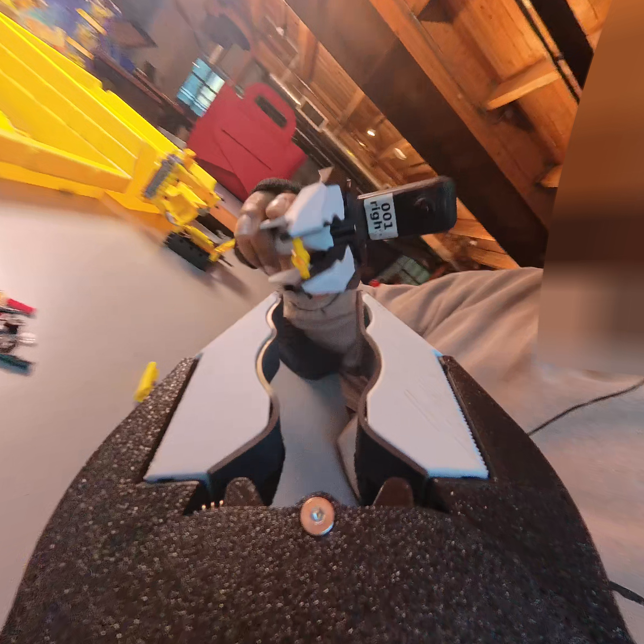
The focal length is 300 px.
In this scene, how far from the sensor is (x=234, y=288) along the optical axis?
51.6cm

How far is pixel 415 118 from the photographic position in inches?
151.51

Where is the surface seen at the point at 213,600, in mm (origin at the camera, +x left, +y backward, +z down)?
(15, -42, 40)

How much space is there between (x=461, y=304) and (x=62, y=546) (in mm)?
420

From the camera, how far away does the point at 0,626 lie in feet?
0.33

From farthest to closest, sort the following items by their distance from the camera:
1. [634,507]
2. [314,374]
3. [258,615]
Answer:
[314,374] > [634,507] > [258,615]

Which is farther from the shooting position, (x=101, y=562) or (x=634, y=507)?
(x=634, y=507)

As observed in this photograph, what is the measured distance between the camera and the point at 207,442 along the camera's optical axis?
69 mm

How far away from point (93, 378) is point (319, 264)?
0.548ft

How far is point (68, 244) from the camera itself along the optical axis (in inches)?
11.61

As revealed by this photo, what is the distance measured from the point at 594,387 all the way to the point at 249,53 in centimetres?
653.5

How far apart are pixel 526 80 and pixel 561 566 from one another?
4198 millimetres

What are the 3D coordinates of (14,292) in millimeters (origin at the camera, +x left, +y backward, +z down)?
(212, -209, -20)

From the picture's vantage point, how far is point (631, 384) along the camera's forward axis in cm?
20.7

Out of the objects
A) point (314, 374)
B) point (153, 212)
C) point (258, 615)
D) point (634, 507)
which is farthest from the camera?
point (153, 212)

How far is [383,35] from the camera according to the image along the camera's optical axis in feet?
11.24

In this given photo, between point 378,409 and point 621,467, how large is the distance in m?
0.21

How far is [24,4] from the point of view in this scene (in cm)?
44.7

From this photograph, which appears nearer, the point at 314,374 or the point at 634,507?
the point at 634,507

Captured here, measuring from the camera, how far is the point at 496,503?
5.7 centimetres

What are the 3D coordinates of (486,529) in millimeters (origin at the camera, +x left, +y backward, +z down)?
(-30, -53, 37)

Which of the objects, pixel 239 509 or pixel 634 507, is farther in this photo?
pixel 634 507

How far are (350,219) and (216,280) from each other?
0.31 m
